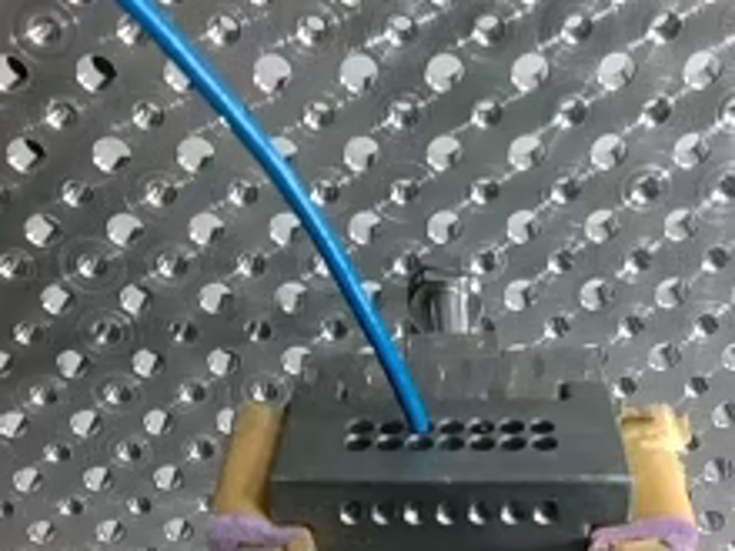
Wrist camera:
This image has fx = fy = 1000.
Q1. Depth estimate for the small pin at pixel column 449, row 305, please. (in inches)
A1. About 10.0 in

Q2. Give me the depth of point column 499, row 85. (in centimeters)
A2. About 23.4 cm

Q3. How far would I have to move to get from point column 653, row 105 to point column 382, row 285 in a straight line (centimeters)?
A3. About 8.2 cm

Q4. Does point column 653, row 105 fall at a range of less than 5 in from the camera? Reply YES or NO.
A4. NO

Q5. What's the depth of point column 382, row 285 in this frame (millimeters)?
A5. About 262 mm

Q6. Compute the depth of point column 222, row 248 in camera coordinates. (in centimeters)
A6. About 25.9 cm

